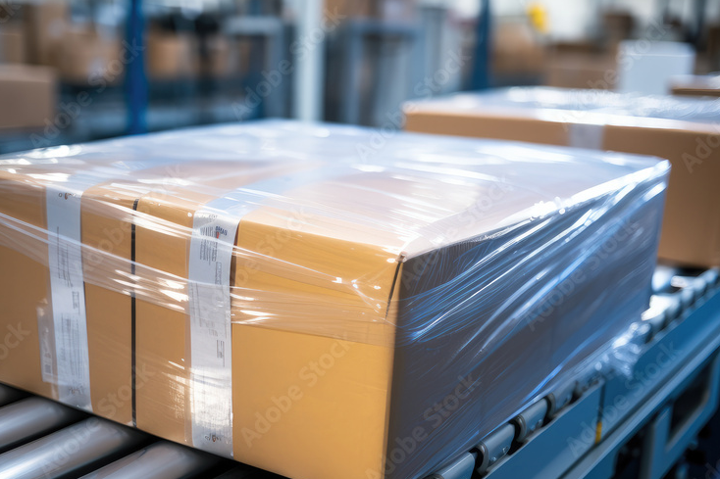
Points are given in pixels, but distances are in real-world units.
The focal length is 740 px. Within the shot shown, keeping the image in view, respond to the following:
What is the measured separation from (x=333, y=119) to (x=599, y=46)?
19.6ft

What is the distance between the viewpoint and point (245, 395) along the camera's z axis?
0.94m

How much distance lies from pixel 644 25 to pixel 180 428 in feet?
47.6

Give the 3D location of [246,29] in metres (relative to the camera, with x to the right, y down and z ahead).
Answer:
(-1.11, -2.06, 7.34)

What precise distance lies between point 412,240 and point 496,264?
0.17 meters

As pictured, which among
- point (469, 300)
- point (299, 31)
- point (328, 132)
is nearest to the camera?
point (469, 300)

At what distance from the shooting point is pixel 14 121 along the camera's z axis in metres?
5.94

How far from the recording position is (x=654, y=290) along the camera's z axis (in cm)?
177

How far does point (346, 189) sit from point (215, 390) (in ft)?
1.16

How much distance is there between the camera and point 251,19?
7167 millimetres

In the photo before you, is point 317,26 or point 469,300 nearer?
point 469,300

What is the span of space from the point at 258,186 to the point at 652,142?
1222 mm

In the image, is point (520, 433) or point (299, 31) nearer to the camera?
point (520, 433)

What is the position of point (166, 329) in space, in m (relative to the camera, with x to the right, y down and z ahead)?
(-0.26, 0.12, 0.99)

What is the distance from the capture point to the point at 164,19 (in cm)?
992

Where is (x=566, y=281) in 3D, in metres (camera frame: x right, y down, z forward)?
(0.32, 0.07, 1.15)

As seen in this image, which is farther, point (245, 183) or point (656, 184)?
point (656, 184)

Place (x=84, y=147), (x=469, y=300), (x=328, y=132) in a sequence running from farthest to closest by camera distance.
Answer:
(x=328, y=132), (x=84, y=147), (x=469, y=300)

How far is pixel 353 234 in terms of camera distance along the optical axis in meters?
0.87

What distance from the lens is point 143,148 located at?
1419mm

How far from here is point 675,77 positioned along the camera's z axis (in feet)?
13.9

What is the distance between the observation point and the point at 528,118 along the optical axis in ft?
6.81

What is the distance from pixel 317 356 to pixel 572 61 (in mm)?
10338
